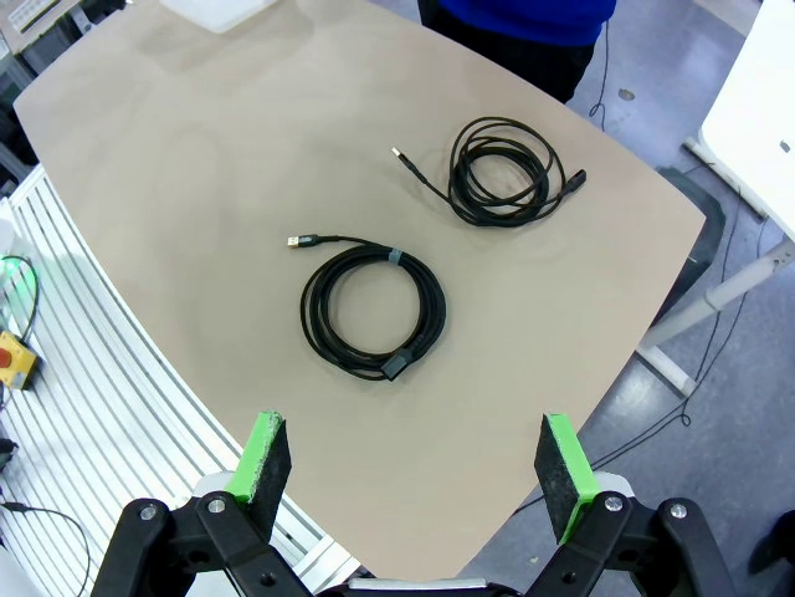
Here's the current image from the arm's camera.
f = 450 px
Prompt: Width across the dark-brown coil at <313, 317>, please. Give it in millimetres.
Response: 155mm

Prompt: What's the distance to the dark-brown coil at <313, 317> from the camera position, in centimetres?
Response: 46.3cm

